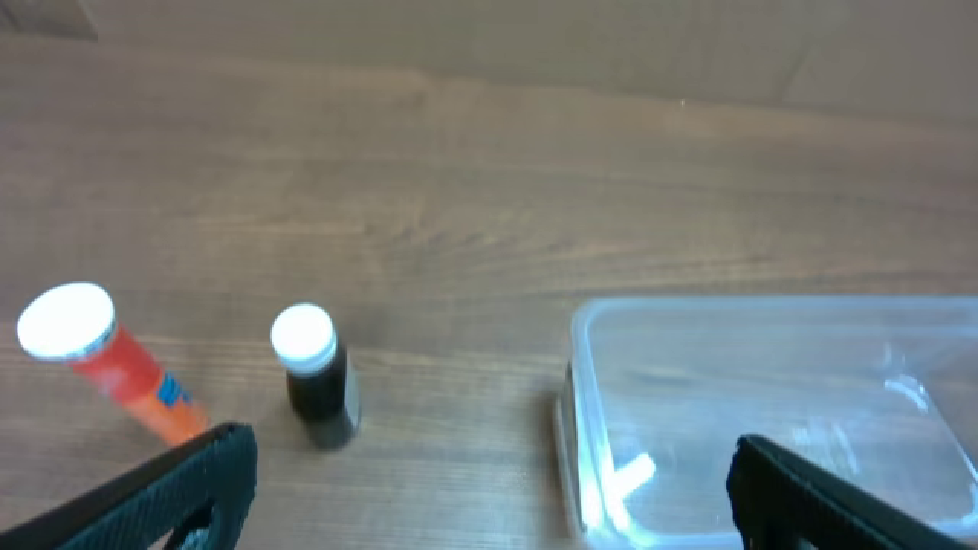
Operator: left or right: which way does the container @ (806, 372) go to reach the dark bottle @ (321, 379)?
Robot: Left.
Operator: If the robot picked up the dark bottle @ (321, 379), would it need to carry it left or right to reach the white cap @ (66, 323)?
Robot: Left.
Operator: Does sliding the white cap @ (66, 323) across to the container @ (806, 372) bring it closer to the camera or take it farther from the camera?
Robot: Farther.
Operator: does moving the container @ (806, 372) to the dark bottle @ (321, 379) mean bringing it closer to the camera or farther from the camera?
Robot: Closer.
